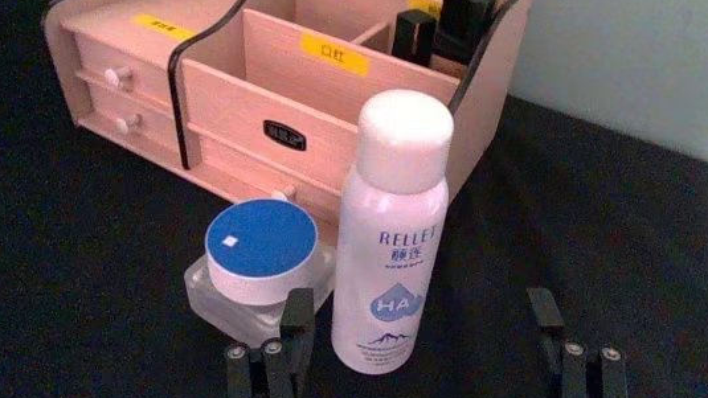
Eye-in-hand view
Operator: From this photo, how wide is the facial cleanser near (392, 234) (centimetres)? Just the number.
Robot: 4.1
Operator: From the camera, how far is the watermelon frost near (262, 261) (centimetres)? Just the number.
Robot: 24.2
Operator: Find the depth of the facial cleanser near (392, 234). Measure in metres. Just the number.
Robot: 0.199
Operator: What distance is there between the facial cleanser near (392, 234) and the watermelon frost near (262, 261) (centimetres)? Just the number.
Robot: 7.7
